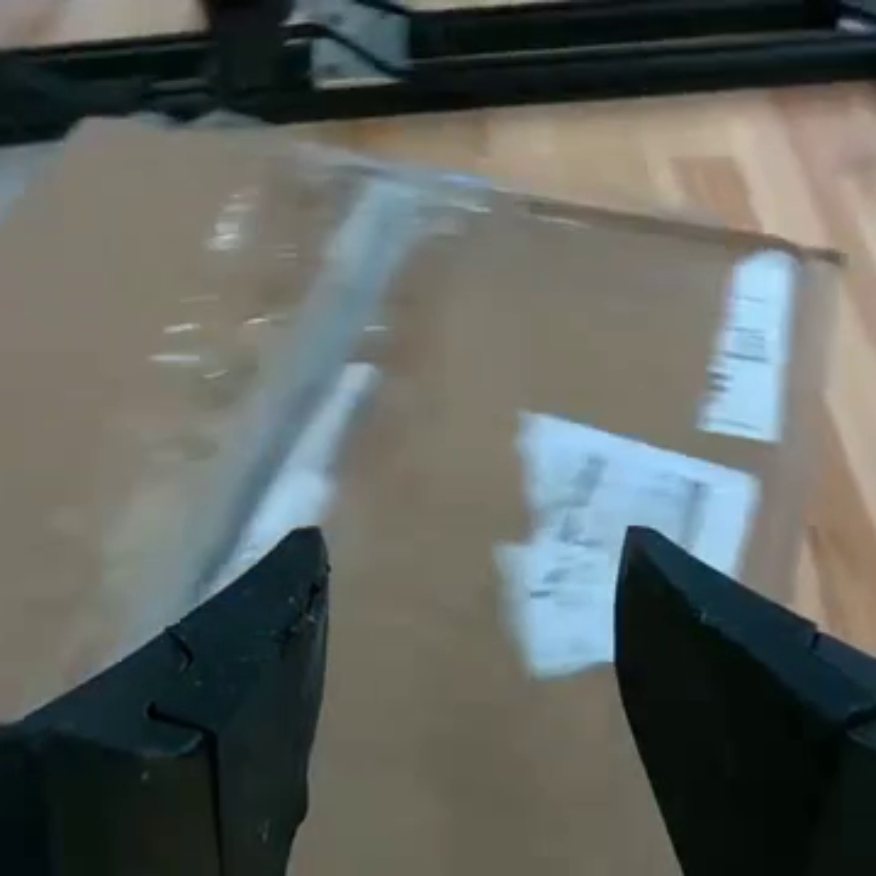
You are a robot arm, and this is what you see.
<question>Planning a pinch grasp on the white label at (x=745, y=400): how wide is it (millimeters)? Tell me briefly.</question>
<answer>I'd estimate 30 mm.</answer>
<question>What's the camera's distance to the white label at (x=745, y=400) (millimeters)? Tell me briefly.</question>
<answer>Somewhere near 343 mm.</answer>
